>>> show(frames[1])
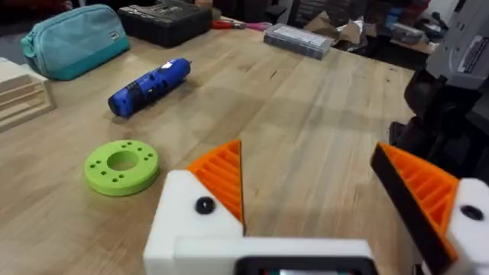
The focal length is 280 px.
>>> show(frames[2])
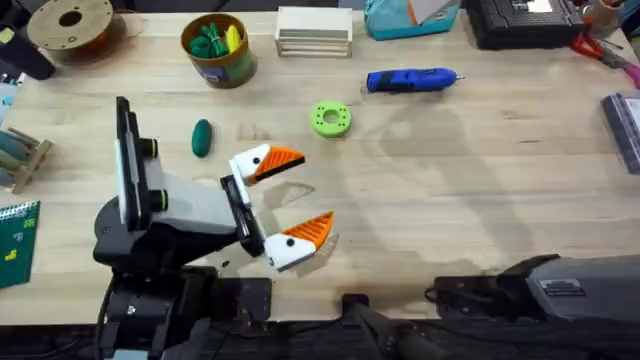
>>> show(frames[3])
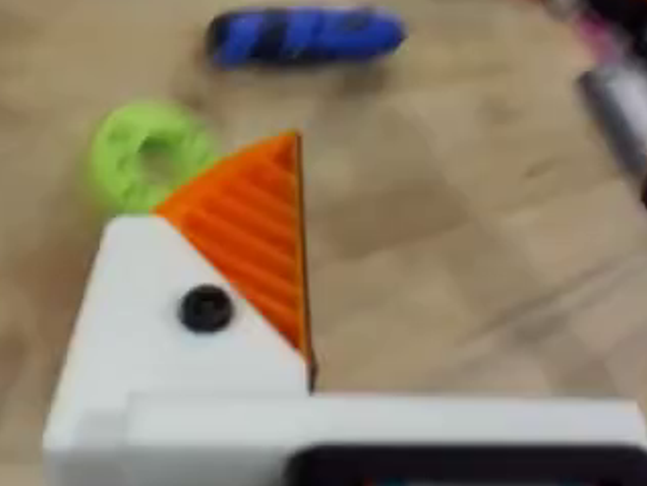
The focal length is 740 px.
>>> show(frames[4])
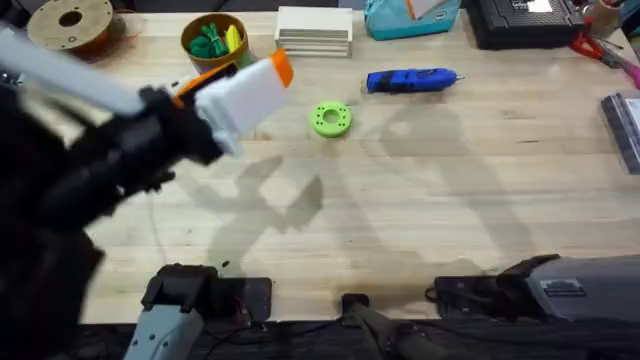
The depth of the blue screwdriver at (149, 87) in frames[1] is 483 millimetres.
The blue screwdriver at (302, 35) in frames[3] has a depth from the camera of 587 millimetres.
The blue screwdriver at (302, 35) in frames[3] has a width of 48 millimetres.
